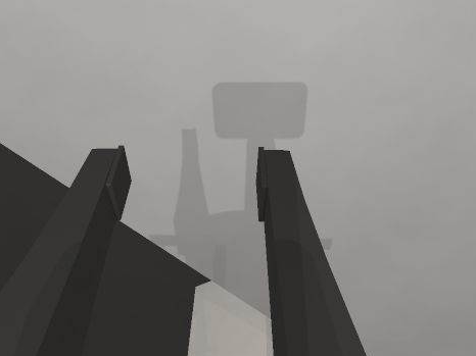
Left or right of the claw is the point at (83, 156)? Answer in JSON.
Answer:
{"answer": "left"}
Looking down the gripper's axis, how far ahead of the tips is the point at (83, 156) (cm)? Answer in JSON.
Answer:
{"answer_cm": 11.7}
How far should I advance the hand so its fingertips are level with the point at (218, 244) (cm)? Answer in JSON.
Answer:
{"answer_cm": 11.5}
